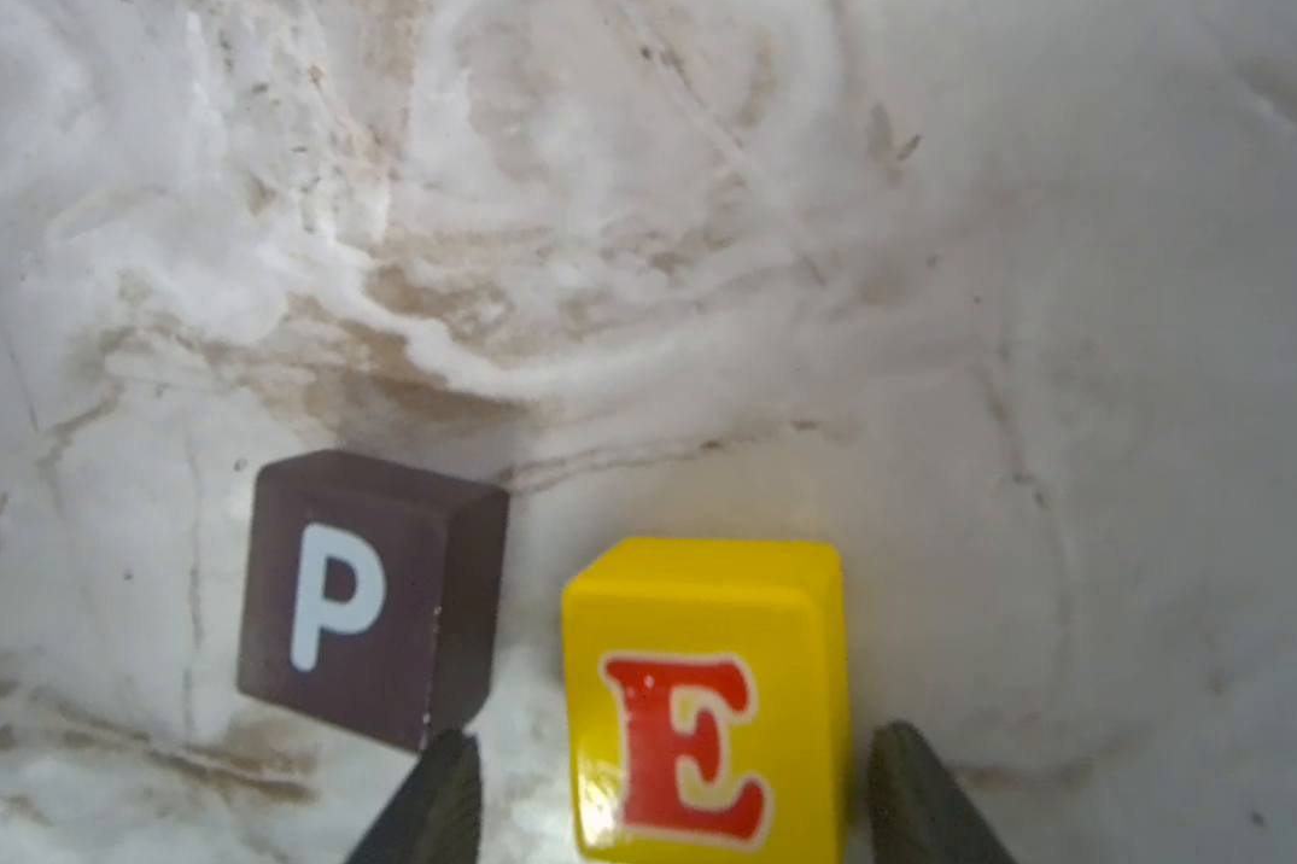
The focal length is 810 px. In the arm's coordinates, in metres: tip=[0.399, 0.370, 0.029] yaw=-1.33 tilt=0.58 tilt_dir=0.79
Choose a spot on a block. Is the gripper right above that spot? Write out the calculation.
Block: at (375, 538)
Spot straight below the gripper: (683, 775)
Error right in the image ≈ -0.038 m
Error up in the image ≈ 0.024 m
Image right, in the arm's axes = (cos(yaw), sin(yaw)) = (cos(-1.33), sin(-1.33)) = (0.238, -0.971)
Image up, in the arm's axes = (-sin(yaw), cos(yaw)) = (0.971, 0.238)
Move = error right · image right + error up · image up = -0.038 · (0.238, -0.971) + 0.024 · (0.971, 0.238) = (0.014, 0.043) m
New position = tip + move = (0.399, 0.370) + (0.014, 0.043) = (0.413, 0.413) m
Length of the move = √(0.014² + 0.043²) = 0.045 m
Lined up (within 0.02 m)? 0.045 ≥ 0.02, so no
